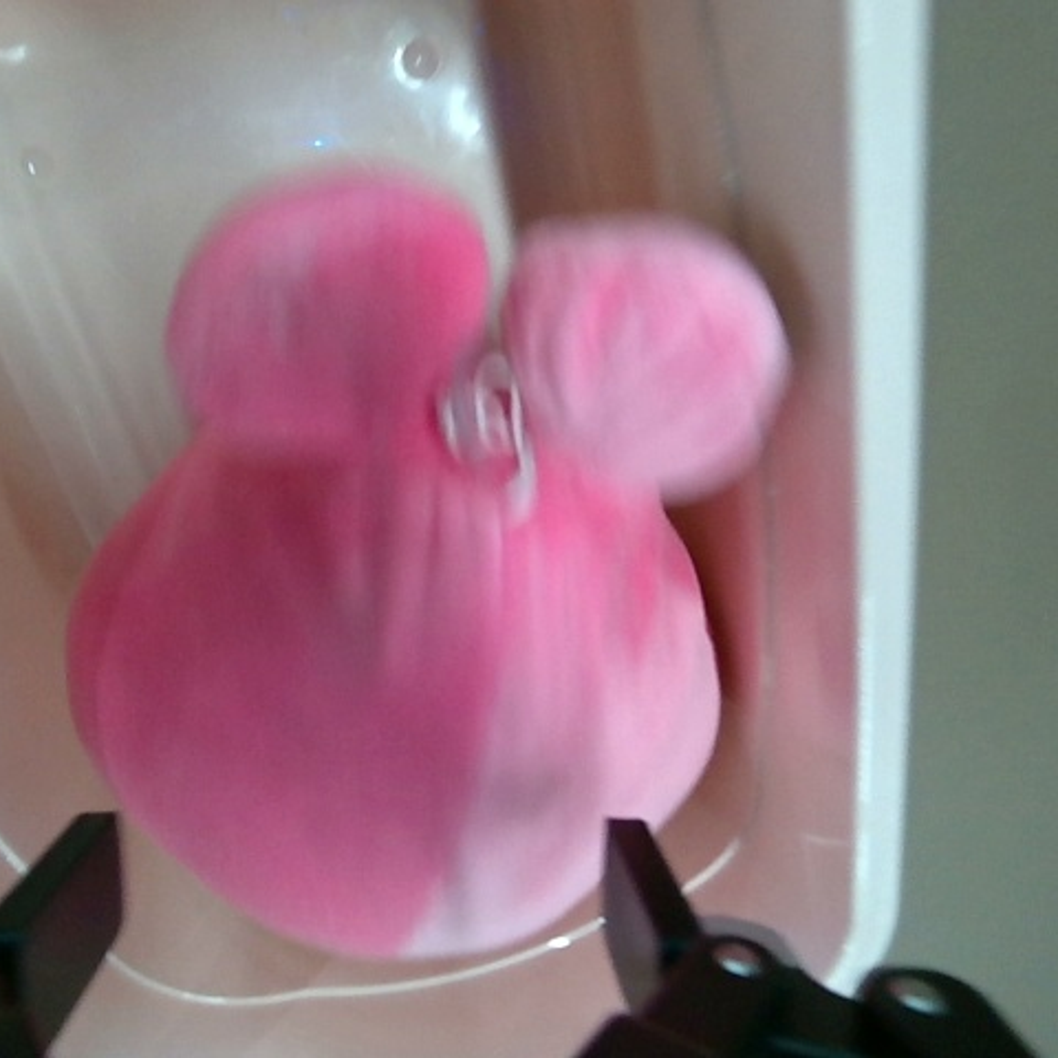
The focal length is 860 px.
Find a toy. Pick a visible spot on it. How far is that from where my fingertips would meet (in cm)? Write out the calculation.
Where the fingertips would meet: pixel (372, 842), depth ≈ 16.4 cm
Toy: pixel (400, 662), depth ≈ 17.8 cm
Ahead = object depth - fingertip depth = 17.8 - 16.4 = 1.4 cm
Right of the fingertips ≈ 0.5 cm
Down from the fingertips ≈ -3.3 cm
Distance = sqrt(ahead^2 + right^2 + down^2) = sqrt(1.4^2 + 0.5^2 + (-3.3)^2) = 3.6 cm
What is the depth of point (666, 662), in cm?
19.6
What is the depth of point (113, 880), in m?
0.149
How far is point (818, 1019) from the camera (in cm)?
10.1
